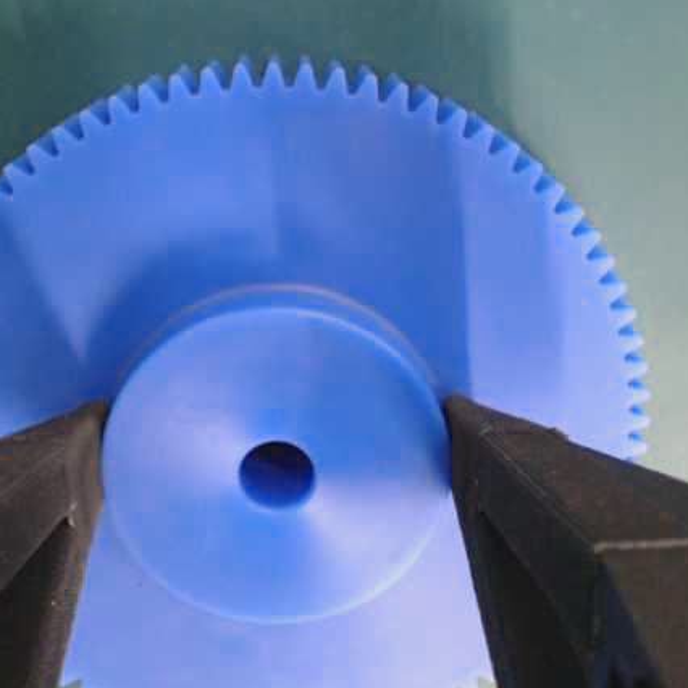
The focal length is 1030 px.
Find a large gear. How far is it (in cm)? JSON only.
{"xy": [273, 207], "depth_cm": 15.9}
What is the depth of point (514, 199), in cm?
16.0
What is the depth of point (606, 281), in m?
0.168
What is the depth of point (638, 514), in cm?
10.7
